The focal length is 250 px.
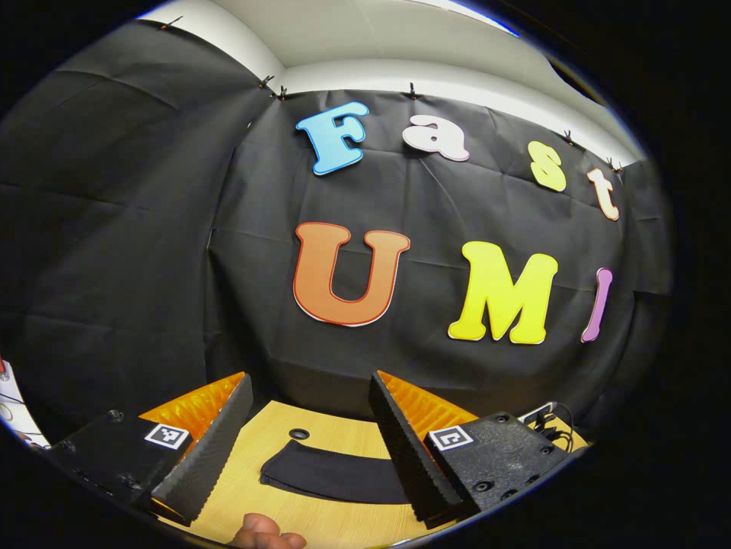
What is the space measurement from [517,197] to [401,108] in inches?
13.15

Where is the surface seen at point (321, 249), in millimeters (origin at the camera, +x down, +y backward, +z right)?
(-49, -416, -75)

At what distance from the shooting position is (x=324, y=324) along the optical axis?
1.370 feet

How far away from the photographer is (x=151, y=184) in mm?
288

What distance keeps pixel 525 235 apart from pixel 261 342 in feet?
1.82

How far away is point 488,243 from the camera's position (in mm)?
386

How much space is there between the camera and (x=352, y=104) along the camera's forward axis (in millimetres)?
448

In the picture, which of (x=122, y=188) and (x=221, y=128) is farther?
(x=221, y=128)

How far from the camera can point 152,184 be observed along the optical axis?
0.952 feet

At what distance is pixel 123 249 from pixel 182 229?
5.08 inches

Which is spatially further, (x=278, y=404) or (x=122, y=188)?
(x=278, y=404)

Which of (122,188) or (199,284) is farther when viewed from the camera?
(199,284)

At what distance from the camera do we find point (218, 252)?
41.2cm

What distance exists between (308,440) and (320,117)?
2.533 ft

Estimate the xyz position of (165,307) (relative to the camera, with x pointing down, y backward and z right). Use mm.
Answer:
(73, -347, -377)

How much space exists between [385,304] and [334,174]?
11.38 inches

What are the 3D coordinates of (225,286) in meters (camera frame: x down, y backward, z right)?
(0.026, -0.416, -0.269)

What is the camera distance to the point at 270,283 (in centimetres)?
41.7

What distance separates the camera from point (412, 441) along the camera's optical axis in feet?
0.24

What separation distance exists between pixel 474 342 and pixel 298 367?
32.6 centimetres

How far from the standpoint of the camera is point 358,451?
33.3 centimetres
